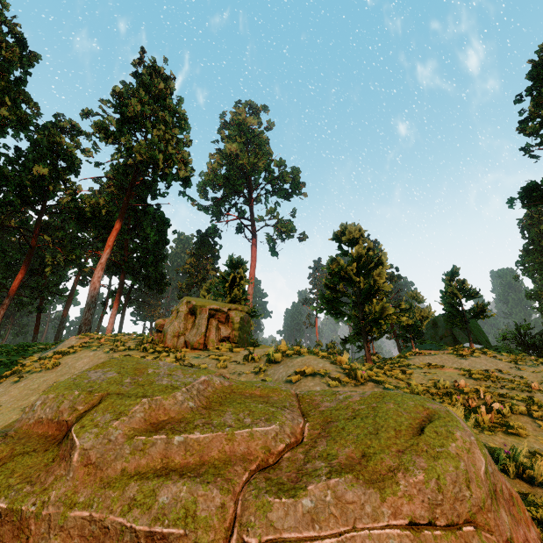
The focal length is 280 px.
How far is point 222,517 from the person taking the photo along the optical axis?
6.62 ft

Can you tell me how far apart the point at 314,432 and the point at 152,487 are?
4.85 ft

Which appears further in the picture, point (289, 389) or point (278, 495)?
point (289, 389)

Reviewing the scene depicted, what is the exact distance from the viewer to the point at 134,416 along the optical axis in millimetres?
2744

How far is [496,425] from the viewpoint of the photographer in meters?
7.84

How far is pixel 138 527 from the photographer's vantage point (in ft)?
6.64

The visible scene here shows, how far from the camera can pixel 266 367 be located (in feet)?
32.1

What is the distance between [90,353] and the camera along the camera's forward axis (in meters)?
11.3

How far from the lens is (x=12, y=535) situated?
2127 mm

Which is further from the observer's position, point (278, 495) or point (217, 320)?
point (217, 320)

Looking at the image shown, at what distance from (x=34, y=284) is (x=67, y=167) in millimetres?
20884

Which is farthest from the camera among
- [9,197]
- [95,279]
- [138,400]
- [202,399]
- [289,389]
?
[9,197]

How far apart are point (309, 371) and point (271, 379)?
4.24ft

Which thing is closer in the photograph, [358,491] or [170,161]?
[358,491]

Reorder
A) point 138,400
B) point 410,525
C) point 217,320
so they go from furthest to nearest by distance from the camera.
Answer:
point 217,320 > point 138,400 > point 410,525

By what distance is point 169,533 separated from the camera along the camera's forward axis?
6.46 feet

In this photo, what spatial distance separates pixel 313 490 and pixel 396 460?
0.76 meters

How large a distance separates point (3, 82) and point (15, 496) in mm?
35201

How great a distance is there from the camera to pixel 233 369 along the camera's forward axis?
32.0 ft

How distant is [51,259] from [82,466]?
32.0m

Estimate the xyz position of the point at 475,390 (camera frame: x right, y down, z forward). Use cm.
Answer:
(744, 433, 1022)

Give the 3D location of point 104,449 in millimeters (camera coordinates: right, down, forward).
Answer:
(-1459, 1557, 2468)

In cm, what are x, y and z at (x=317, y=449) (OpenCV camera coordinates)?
(40, 158, 250)
